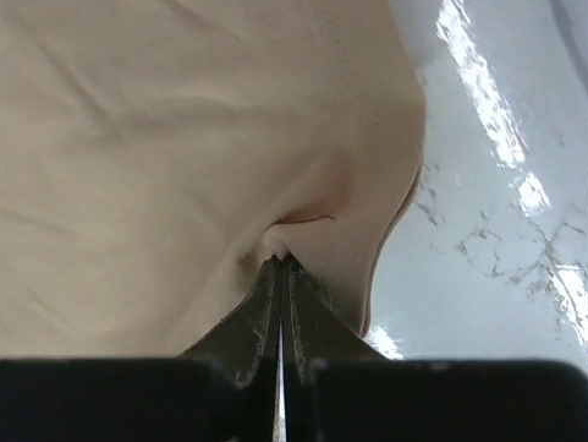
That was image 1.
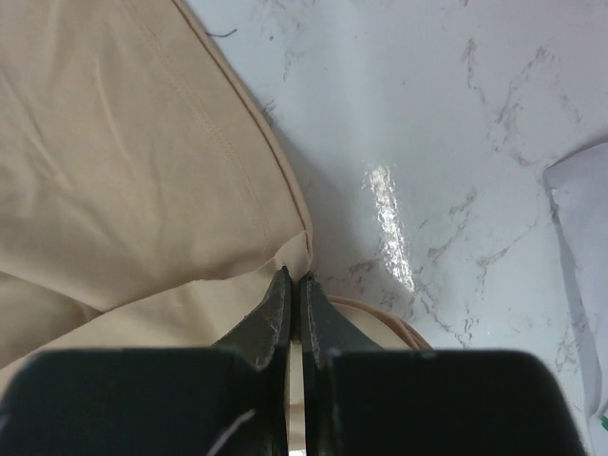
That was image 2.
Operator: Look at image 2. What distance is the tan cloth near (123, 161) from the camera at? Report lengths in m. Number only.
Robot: 0.193
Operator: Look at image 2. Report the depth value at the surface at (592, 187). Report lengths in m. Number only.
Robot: 0.172
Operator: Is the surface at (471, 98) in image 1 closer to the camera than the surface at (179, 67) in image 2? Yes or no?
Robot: yes
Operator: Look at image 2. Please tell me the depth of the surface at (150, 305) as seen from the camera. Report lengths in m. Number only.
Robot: 0.195
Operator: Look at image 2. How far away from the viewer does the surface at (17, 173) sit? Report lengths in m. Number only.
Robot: 0.197
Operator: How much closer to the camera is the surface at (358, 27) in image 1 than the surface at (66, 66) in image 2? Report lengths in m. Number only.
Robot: 0.047
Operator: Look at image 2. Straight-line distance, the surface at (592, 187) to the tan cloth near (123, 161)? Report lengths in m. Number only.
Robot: 0.231
